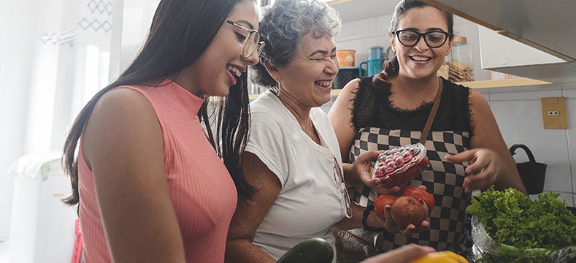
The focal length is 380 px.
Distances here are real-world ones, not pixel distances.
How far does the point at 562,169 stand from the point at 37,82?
6.43 ft

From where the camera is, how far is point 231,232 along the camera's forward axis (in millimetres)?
741

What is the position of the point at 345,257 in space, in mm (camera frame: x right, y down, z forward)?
(152, 332, 993)

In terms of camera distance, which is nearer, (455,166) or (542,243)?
(542,243)

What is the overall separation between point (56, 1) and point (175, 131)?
1.29 metres

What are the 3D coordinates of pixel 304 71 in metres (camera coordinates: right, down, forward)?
(0.04, -0.14, 0.86)

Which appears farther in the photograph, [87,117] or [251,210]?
[251,210]

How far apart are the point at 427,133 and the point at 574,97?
73 cm

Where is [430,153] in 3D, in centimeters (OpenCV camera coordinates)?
(38, 6, 99)

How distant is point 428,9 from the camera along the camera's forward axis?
1.01m

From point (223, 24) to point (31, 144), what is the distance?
3.98ft

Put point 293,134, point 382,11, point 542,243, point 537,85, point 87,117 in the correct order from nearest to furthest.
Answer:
point 87,117 → point 542,243 → point 293,134 → point 537,85 → point 382,11

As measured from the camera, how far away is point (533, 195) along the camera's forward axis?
1.37m

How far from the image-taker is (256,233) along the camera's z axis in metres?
0.78

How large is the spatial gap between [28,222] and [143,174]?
132cm

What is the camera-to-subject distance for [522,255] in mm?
615

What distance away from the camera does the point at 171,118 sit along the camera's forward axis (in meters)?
0.54

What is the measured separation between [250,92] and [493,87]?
119 centimetres

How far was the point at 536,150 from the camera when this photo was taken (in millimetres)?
1391

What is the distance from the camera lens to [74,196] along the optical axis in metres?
0.63

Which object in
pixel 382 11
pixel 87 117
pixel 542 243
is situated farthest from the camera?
pixel 382 11

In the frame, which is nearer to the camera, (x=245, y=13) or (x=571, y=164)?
(x=245, y=13)

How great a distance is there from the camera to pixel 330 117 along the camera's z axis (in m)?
1.14
